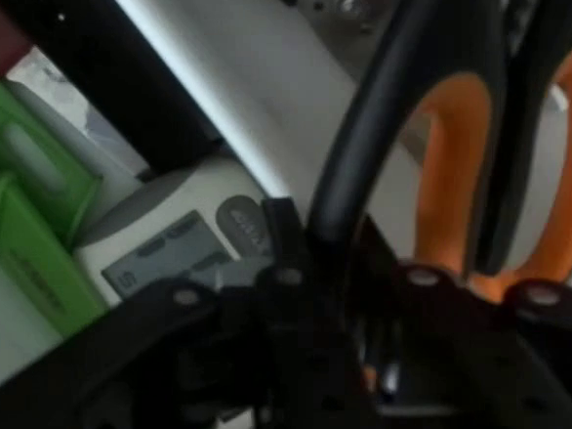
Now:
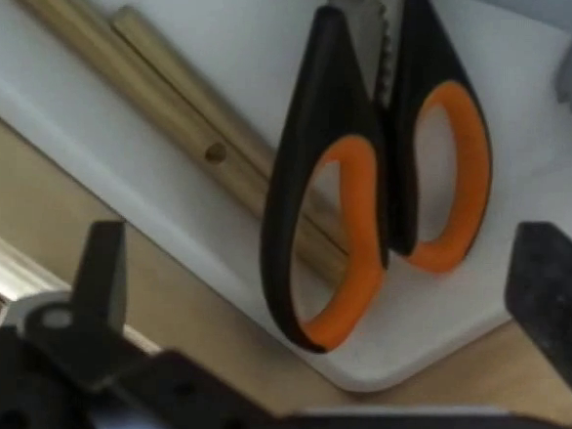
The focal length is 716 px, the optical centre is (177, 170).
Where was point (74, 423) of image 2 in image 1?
on the gripper
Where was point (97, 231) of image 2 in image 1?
on the gripper
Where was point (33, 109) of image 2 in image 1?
out of view
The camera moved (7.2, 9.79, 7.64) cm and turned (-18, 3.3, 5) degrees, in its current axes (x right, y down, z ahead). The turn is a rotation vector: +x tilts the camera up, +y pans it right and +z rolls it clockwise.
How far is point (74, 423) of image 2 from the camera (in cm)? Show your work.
Match in image 1: it moves with the camera, so can't triangulate
Depth: about 11.6 cm
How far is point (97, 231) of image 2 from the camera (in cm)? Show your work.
Match in image 1: it moves with the camera, so can't triangulate
Depth: about 14.8 cm
